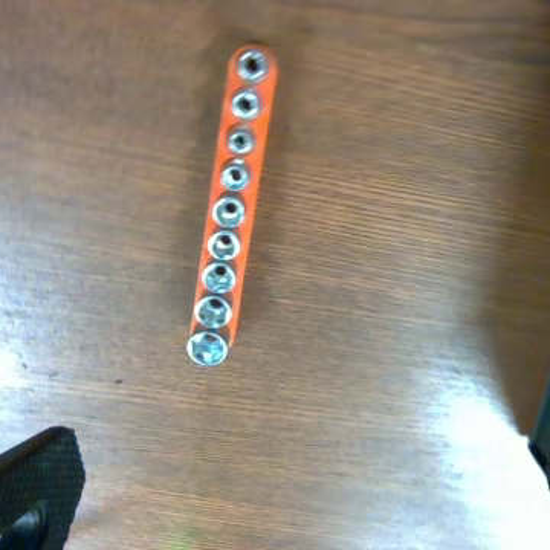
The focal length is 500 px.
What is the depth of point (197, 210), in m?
0.20
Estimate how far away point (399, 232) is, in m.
0.20
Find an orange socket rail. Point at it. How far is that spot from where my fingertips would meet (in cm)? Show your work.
Where the fingertips would meet: at (315, 451), depth ≈ 9.5 cm
Orange socket rail: at (251, 69), depth ≈ 16.6 cm
Forward = object depth − fingertip depth = 16.6 − 9.5 = 7.1 cm
Right of the fingertips ≈ -2.2 cm
Down from the fingertips ≈ -10.3 cm
Distance = √(forward² + right² + down²) = √(7.1² + (-2.2)² + (-10.3)²) = 12.7 cm
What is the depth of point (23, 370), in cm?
22.0
